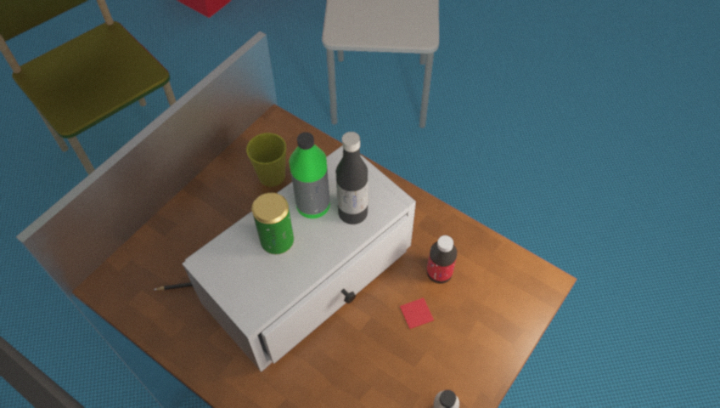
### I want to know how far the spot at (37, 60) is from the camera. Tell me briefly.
The camera is 8.0 ft from the spot at (37, 60).

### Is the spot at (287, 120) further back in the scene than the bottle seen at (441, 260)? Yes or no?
yes

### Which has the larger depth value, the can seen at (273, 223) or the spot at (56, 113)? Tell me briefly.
The spot at (56, 113) is further.

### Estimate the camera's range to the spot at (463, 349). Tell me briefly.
I'd say 4.4 ft.

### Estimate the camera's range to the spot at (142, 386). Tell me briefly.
I'd say 7.3 ft.

